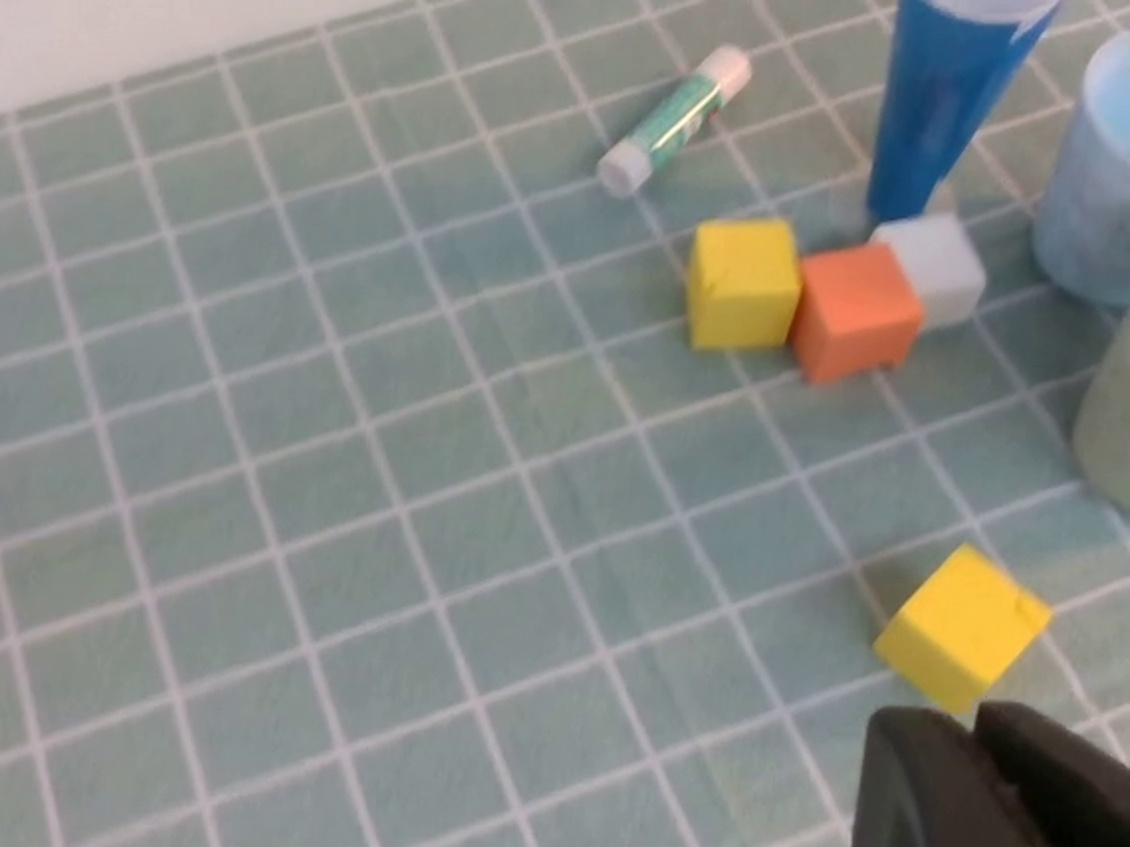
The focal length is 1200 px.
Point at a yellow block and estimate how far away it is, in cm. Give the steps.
Location: (966, 625)
Edges: (912, 685), (1010, 576)
Size in pixels = √((1010 - 912)² + (685 - 576)²) = 147 px
True size ≈ 5.0 cm
Depth = focal length · true size / size in pixels = 1200 · 5.0 / 147 = 40.8 cm
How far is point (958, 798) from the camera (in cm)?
9.4
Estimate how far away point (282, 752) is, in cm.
42.0
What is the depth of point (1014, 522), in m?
0.444
